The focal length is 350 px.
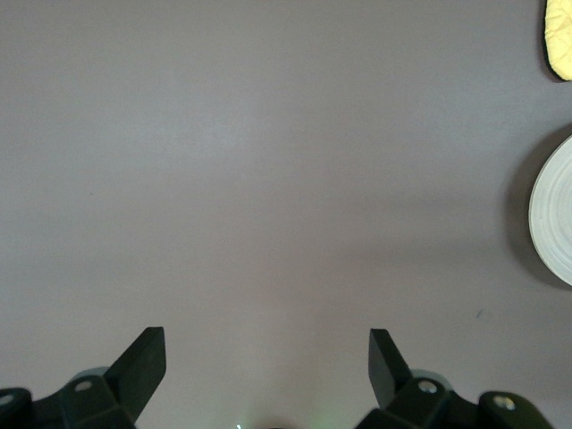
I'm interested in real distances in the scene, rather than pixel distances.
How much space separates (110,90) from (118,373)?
62.2cm

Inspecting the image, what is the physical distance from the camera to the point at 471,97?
0.57m

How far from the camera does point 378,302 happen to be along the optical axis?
0.64 meters

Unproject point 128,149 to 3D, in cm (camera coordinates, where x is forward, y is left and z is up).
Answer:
(62.3, 29.0, 12.4)

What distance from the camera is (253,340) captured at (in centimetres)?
66.9

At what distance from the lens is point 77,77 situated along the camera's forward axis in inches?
23.92

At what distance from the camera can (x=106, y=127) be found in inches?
24.37

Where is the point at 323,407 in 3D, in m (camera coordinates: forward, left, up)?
(0.684, -0.070, -0.377)

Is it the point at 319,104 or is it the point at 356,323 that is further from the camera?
the point at 356,323

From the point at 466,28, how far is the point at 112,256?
0.74 meters

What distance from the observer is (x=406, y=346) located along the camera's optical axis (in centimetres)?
65.1

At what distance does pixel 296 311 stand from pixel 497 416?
0.58 m

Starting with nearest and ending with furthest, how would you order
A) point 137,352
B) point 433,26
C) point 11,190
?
point 137,352 < point 433,26 < point 11,190

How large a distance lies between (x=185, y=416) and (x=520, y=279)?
70.2cm

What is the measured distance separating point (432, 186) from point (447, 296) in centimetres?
20.5

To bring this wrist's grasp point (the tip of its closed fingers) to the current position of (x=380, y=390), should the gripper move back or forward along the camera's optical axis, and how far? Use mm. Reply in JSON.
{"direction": "back", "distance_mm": 37}

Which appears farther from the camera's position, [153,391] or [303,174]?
[303,174]

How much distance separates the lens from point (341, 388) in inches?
26.54

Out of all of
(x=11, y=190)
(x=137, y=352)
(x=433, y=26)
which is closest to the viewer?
(x=137, y=352)

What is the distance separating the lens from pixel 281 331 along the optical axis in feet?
2.17

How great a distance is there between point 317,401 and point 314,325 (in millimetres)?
162

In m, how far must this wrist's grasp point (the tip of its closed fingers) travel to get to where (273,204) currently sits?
0.47

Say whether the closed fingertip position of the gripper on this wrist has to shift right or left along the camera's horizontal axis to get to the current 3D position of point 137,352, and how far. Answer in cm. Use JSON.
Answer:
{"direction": "left", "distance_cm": 4.6}

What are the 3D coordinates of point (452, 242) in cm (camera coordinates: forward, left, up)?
(61.4, -29.2, -4.3)

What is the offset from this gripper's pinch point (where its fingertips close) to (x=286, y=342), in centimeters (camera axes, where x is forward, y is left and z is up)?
(50.1, -0.6, -17.7)

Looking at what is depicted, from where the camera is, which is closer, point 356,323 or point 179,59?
point 179,59

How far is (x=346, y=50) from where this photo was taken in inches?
22.54
